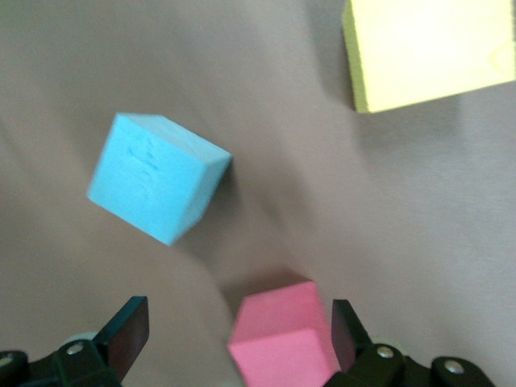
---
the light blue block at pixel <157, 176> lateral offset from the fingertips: 5 cm left
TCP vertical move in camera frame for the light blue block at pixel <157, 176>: Up
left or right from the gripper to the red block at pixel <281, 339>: Right
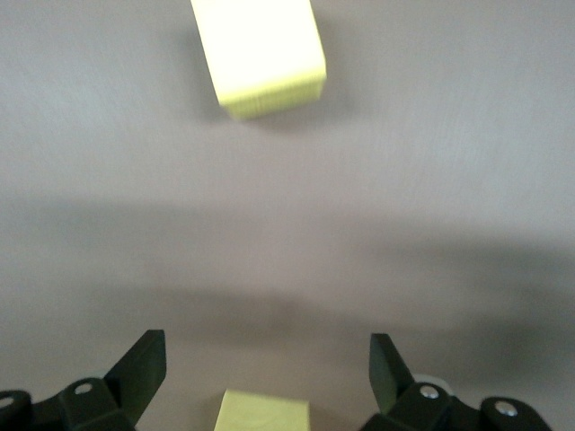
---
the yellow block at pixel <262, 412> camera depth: 25 cm
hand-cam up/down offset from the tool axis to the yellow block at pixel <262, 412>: 8 cm down
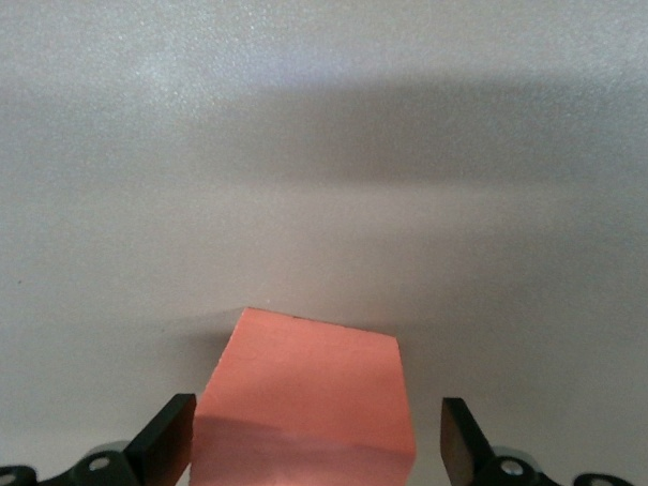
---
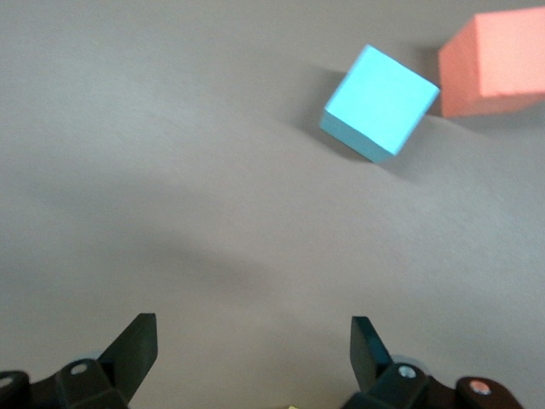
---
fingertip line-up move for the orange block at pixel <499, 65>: 17 cm right; 16 cm up
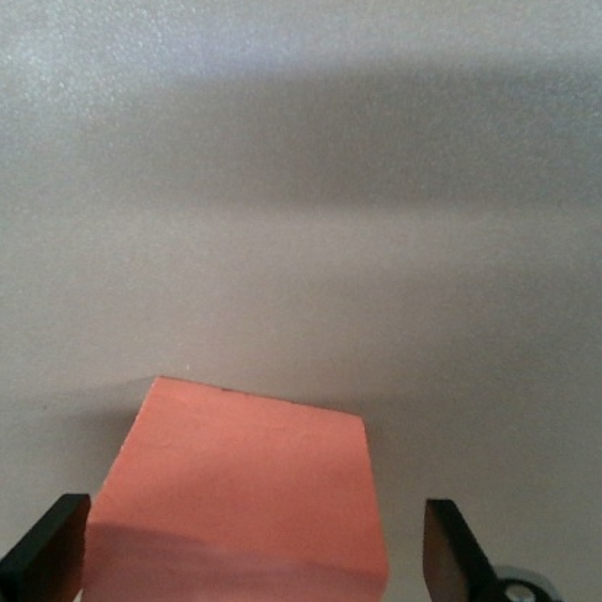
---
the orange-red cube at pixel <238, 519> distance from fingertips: 5 cm
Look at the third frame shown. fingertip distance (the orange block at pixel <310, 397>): 5 cm
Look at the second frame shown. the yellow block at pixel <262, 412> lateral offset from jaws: 1 cm left
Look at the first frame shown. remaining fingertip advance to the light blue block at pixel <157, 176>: 3 cm
